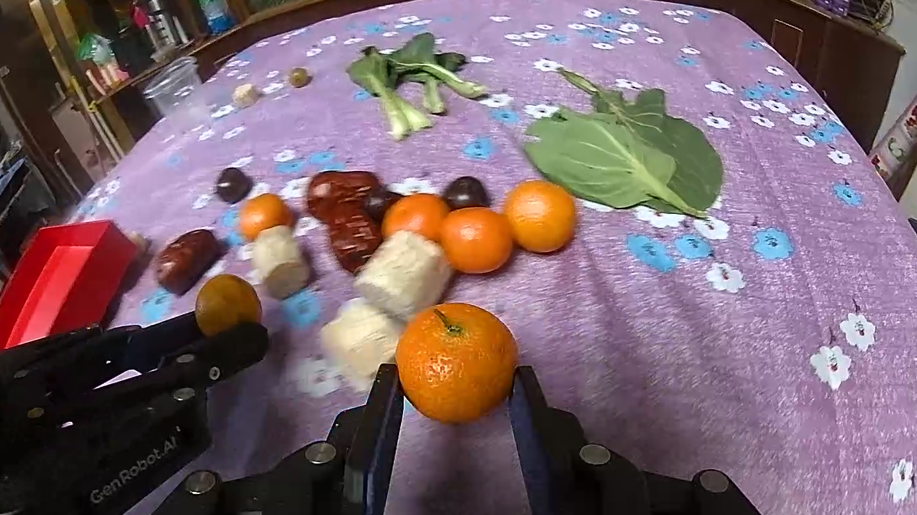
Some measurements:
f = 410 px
Find the distance between the orange at (456, 352) and the camera. [cm] Just the number.
10.7
teleop here, will the orange at (456, 352) fit between the pads at 2 centimetres open? Yes or no?
No
